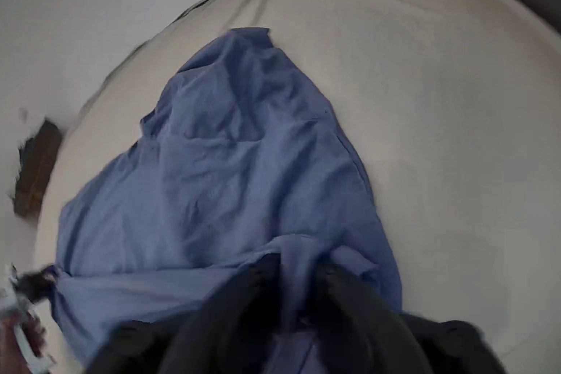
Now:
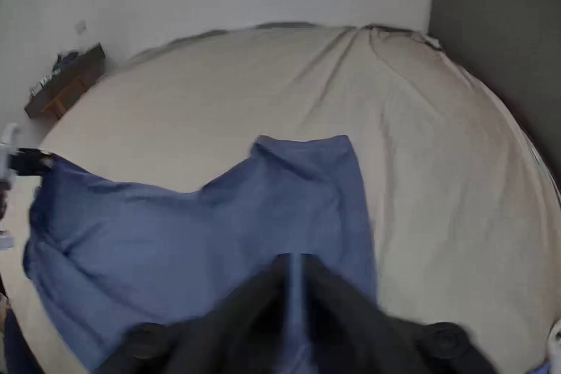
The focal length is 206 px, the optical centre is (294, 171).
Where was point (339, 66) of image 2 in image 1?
[264, 8]
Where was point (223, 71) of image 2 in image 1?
[139, 86]
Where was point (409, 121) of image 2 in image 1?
[388, 31]
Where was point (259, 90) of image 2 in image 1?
hidden
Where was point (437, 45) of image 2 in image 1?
out of view
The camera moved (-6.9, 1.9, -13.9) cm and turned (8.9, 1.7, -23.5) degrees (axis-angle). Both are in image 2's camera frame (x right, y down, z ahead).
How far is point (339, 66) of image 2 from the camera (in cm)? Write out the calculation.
Match in image 1: (264, 8)
Lens distortion: too large to triangulate
Depth: about 49.8 cm
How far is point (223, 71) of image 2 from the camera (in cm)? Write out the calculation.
Match in image 1: (139, 86)
Lens distortion: too large to triangulate
Depth: about 53.3 cm
